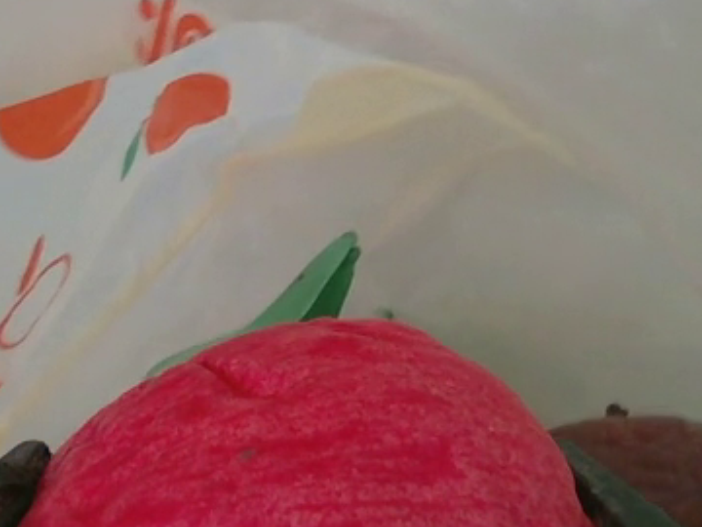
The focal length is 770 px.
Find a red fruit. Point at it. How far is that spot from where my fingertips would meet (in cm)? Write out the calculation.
Where the fingertips would meet: at (294, 485), depth ~ 9.5 cm
Red fruit: at (330, 496), depth ~ 6.5 cm
Ahead = object depth - fingertip depth = 6.5 - 9.5 = -3.0 cm
Right of the fingertips ~ 0.2 cm
Down from the fingertips ~ -1.0 cm
Distance = sqrt(ahead**2 + right**2 + down**2) = sqrt((-3.0)**2 + 0.2**2 + (-1.0)**2) = 3.2 cm
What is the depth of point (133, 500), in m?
0.070
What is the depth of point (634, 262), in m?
0.256
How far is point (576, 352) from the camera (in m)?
0.240
